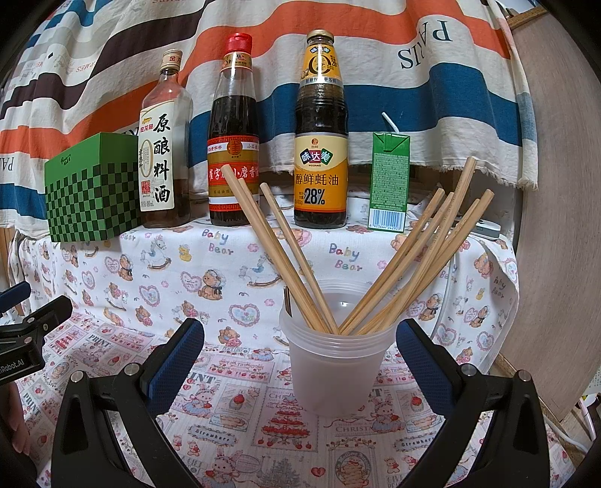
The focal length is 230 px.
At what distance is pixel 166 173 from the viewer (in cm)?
23.2

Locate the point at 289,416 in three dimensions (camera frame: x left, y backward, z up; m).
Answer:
(0.010, -0.171, -0.148)

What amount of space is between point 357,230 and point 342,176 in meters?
0.059

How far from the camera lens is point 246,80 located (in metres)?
0.212

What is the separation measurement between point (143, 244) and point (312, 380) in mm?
235

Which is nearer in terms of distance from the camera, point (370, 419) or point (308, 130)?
point (370, 419)

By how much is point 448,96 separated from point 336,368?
0.264 m

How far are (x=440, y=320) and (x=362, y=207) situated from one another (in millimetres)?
191

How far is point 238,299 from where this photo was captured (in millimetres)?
248

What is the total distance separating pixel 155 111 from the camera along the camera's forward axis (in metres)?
0.204

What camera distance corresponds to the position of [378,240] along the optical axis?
0.737 feet

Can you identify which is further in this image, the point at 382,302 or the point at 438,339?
the point at 438,339

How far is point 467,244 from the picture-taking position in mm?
218

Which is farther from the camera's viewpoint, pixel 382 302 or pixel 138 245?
pixel 138 245

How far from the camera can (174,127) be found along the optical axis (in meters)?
0.218

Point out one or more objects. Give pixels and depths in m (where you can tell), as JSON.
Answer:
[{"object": "translucent plastic cup", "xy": [332, 366], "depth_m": 0.142}, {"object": "brown board", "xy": [556, 225]}, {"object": "green drink carton", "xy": [389, 180], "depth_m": 0.220}]

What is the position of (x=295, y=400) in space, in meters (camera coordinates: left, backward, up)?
(0.005, -0.191, -0.143)

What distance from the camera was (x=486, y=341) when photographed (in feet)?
0.824
